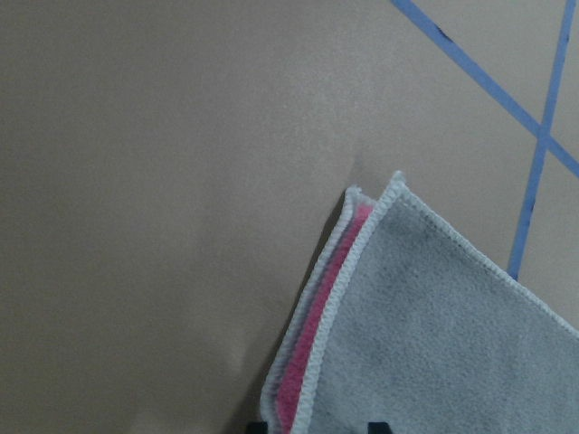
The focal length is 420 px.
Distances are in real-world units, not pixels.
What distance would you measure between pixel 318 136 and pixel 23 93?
0.362 ft

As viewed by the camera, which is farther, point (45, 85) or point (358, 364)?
point (358, 364)

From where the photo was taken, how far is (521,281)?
239 mm

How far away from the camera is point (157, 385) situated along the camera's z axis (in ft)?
0.477

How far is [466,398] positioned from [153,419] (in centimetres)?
15.0

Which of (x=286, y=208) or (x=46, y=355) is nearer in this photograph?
(x=46, y=355)

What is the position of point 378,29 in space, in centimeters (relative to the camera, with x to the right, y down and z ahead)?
(4.4, -9.3, 20.6)

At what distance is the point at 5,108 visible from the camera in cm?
13.1

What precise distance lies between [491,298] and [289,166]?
0.131m

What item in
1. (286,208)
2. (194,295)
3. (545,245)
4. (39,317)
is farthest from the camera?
(545,245)

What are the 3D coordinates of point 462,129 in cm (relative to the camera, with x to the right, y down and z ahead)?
(9.4, -4.9, 22.8)

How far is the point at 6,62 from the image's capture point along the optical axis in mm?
132

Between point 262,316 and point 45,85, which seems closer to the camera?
point 45,85

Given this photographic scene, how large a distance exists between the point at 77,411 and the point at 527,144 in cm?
26.7

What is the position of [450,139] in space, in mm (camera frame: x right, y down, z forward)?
(86, -42, 223)

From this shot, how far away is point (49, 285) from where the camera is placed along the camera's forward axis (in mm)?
133

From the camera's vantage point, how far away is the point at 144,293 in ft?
0.479

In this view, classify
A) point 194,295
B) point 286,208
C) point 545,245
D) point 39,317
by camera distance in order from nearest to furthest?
point 39,317 < point 194,295 < point 286,208 < point 545,245

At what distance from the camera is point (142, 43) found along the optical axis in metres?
0.152

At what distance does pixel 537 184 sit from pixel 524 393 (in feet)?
0.400

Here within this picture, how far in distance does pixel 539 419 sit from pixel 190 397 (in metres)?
0.199

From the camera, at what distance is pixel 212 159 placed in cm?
16.1

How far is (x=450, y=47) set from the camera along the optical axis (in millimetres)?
230
